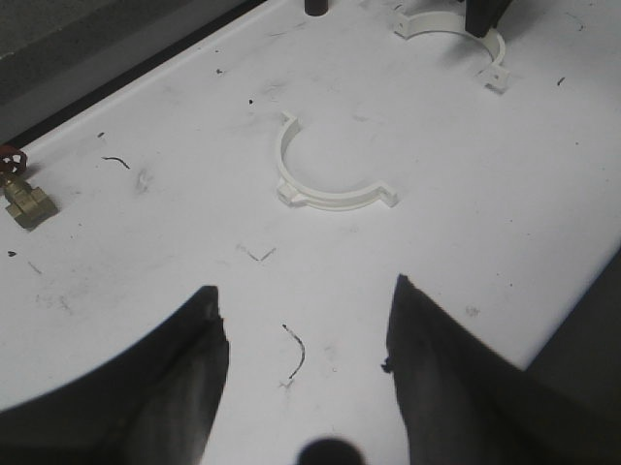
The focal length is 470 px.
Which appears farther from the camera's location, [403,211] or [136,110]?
[136,110]

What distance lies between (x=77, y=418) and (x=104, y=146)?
1.553 ft

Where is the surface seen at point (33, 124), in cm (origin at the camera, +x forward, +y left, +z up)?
(50.0, 28.9, 9.0)

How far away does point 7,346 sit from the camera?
382 millimetres

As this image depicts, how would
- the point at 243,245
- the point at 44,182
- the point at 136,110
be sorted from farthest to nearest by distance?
the point at 136,110
the point at 44,182
the point at 243,245

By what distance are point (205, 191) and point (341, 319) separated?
0.18m

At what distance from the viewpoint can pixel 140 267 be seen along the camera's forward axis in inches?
16.28

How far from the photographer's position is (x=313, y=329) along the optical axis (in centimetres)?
37.5

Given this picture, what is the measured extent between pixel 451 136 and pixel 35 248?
40.4 cm

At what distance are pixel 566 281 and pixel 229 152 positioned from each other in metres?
0.32

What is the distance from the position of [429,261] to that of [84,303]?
0.29 m

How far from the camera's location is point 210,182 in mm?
459

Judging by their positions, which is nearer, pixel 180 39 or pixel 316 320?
pixel 316 320

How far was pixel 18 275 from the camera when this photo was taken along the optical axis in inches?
16.36

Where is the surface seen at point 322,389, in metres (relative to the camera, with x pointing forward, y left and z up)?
(0.350, -0.008, -0.131)

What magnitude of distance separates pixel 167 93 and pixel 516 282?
1.320 feet

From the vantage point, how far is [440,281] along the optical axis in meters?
0.39

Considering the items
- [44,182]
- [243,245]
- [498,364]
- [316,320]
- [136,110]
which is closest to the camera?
[498,364]

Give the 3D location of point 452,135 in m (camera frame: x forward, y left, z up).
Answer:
(0.476, -0.141, 0.076)

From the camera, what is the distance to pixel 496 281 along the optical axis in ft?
1.28

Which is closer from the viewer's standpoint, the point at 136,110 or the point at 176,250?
the point at 176,250

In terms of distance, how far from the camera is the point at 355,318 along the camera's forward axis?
1.242ft

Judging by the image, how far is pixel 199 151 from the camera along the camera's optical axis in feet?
1.58
